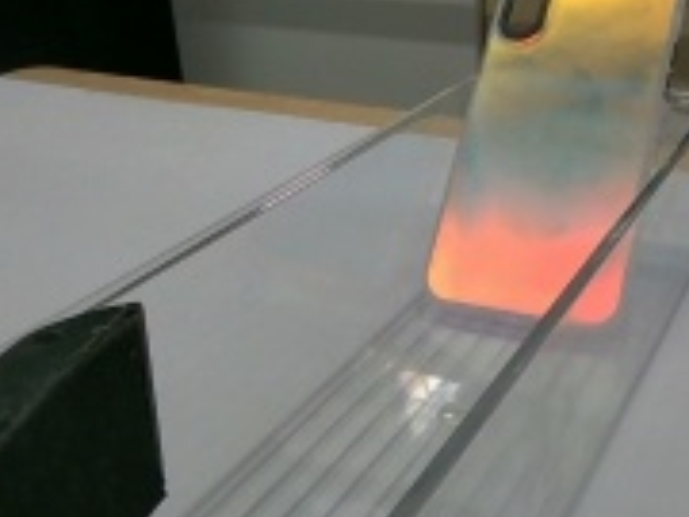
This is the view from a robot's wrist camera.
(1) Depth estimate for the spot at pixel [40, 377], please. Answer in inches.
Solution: 3.1 inches
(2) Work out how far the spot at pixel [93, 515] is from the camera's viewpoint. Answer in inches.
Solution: 3.3 inches
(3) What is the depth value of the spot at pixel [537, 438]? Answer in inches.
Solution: 6.7 inches
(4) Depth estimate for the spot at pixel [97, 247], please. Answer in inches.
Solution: 15.5 inches
